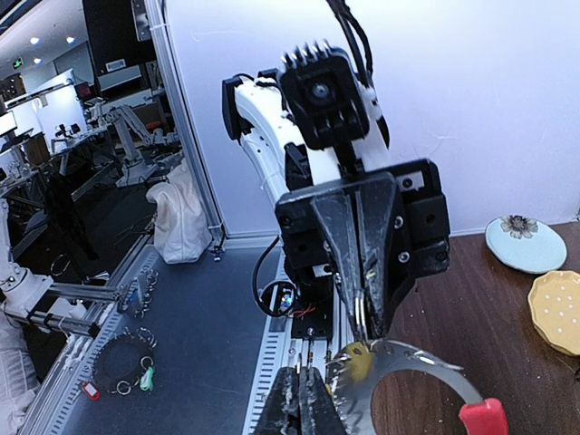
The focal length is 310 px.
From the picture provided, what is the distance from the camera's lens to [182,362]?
0.466 m

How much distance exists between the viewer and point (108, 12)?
0.500 metres

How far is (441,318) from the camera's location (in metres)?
0.460

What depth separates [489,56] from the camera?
481mm

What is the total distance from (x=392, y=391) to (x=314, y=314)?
192 millimetres

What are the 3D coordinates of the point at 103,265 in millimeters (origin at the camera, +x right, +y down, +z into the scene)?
(-1412, 379, 1965)

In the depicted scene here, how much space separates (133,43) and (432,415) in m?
0.920

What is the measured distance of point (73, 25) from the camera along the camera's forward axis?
10.073ft

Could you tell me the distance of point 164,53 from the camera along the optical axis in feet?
1.733

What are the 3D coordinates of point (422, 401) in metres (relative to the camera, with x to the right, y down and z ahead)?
(0.179, 0.260, 0.348)

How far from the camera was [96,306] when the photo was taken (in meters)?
0.609

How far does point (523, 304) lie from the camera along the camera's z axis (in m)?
0.431

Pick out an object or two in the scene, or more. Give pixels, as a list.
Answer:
- red sleeve (482, 420)
- keyring (426, 370)

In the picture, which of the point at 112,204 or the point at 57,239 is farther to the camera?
the point at 112,204

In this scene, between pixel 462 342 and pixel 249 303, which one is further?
pixel 249 303

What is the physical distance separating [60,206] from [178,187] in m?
1.560

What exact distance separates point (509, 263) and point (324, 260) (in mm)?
516

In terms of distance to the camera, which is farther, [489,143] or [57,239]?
[57,239]
